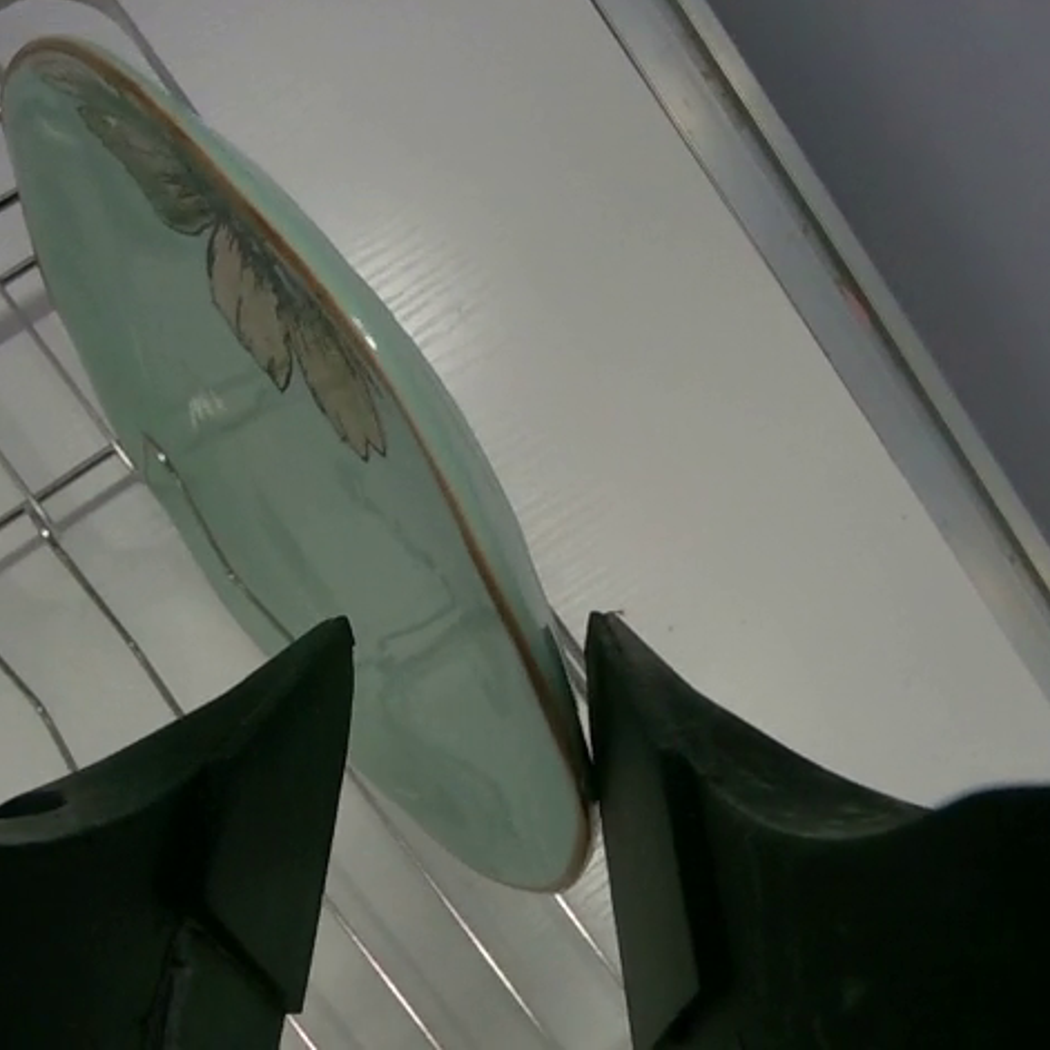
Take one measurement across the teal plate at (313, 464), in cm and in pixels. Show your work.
Physical size: about 16.7 cm
Edge pixels: (40, 40), (578, 873)
Apparent size = sqrt((578 - 40)^2 + (873 - 40)^2) = 992 px
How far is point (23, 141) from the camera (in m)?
0.174
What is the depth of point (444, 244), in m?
0.314
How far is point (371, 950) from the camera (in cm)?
29.7
